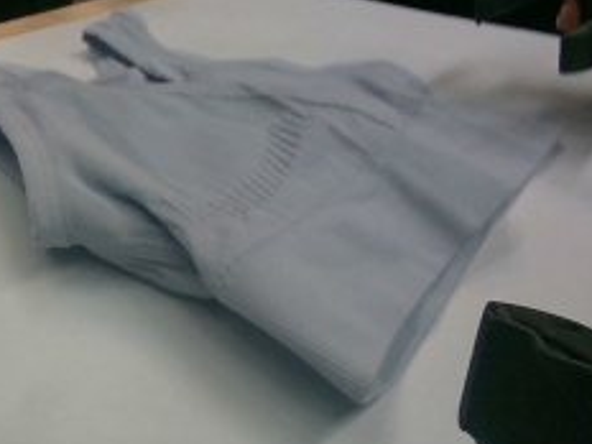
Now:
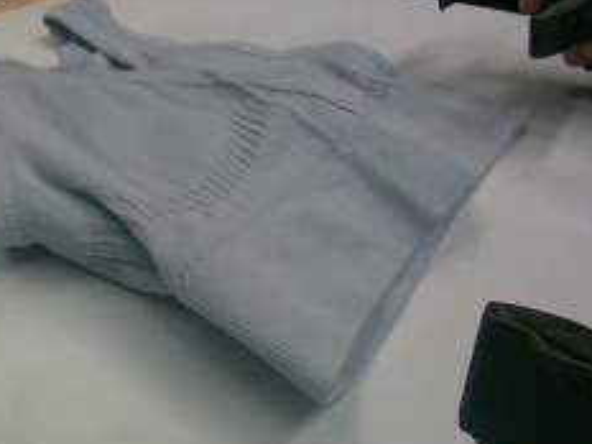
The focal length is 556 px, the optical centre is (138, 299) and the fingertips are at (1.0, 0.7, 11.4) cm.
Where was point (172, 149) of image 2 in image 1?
[211, 158]
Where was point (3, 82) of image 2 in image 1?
[48, 92]
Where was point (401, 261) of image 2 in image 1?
[436, 271]
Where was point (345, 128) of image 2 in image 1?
[381, 142]
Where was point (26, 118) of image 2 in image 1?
[70, 126]
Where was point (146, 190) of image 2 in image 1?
[187, 195]
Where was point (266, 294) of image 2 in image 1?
[305, 296]
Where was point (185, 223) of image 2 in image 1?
[224, 227]
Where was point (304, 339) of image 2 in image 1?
[342, 341]
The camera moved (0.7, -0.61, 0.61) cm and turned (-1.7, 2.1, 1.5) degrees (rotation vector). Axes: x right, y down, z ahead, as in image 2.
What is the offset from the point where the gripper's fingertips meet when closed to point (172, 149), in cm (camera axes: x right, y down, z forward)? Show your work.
Match in image 1: (211, 158)
Lens distortion: small
Corrected for the turn = (211, 158) rotated by (1.7, -2.1, -1.5) degrees = (187, 139)
Disparity in x = 187 - 172 = 15 px
Pixels from centre = 187 - 138 = 49 px
Depth = (focal length * move right - pixels from centre * move ahead) / disparity = (556 * 0.7 - 49 * 0.61) / 15 = (389.2 - 29.89) / 15 = 359.31 / 15 = 24.0 cm
Right of the camera = (x - centre x) * depth / focal length = (172 - 138) * 24.0 / 556 = 1.5 cm
Down from the camera = (y - centre y) * depth / focal length = (149 - 299) * 24.0 / 556 = -6.5 cm
Offset = (right, down, depth) - fingertips = (1.5, -6.5, 24.0) - (1.0, 0.7, 11.4) = (0.5, -7.2, 12.6) cm
If I closed now, would that point be between the fingertips? no
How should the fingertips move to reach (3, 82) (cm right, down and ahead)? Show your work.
Match in image 1: (48, 92)
Lens distortion: small
Corrected for the turn = (48, 92) rotated by (1.7, -2.1, -1.5) degrees = (20, 74)
Disparity in x = 20 - 3 = 17 px
Pixels from centre = 20 - 138 = -118 px
Depth = (focal length * move right - pixels from centre * move ahead) / disparity = (556 * 0.7 - (-118) * 0.61) / 17 = (389.2 - (-71.98)) / 17 = 461.18 / 17 = 27.1 cm
Right of the camera = (x - centre x) * depth / focal length = (3 - 138) * 27.1 / 556 = -6.6 cm
Down from the camera = (y - centre y) * depth / focal length = (82 - 299) * 27.1 / 556 = -10.6 cm
Offset = (right, down, depth) - fingertips = (-6.6, -10.6, 27.1) - (1.0, 0.7, 11.4) = (-7.6, -11.3, 15.7) cm
If I closed now, would that point be between the fingertips? no
